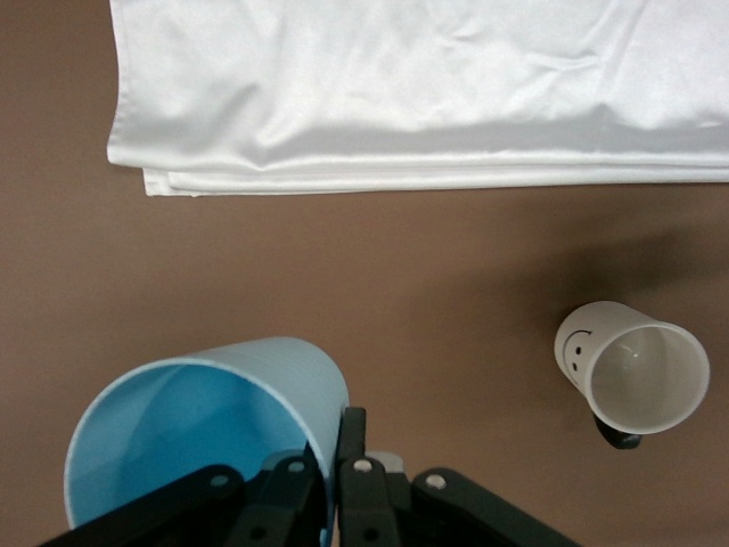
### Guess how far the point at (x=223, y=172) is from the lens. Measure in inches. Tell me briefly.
About 16.1 inches from the camera.

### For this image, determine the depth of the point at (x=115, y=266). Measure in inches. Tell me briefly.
Approximately 17.3 inches.

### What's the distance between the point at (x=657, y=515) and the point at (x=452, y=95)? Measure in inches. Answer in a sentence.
They're about 18.7 inches apart.

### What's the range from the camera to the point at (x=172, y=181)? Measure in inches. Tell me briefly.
Maybe 16.1 inches.

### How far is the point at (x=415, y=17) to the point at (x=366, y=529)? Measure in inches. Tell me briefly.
Best guess: 15.8 inches.

